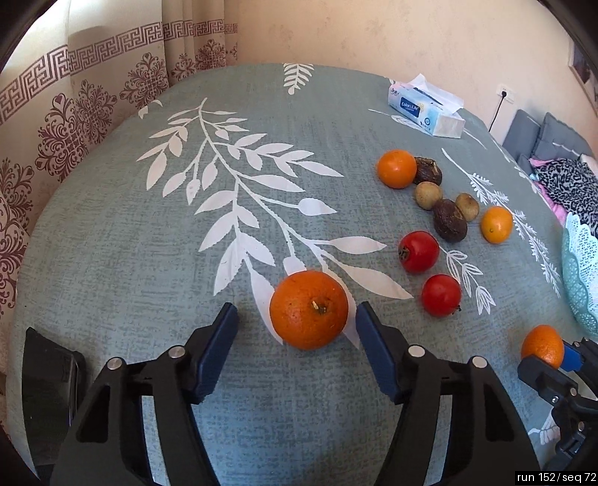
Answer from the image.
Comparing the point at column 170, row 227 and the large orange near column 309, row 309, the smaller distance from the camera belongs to the large orange near column 309, row 309.
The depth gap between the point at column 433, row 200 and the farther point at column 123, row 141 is 4cm.
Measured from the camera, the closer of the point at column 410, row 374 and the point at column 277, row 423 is the point at column 410, row 374.
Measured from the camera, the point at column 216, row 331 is 9cm away.
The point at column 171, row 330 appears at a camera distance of 11cm.
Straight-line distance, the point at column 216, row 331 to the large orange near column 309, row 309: 4cm.
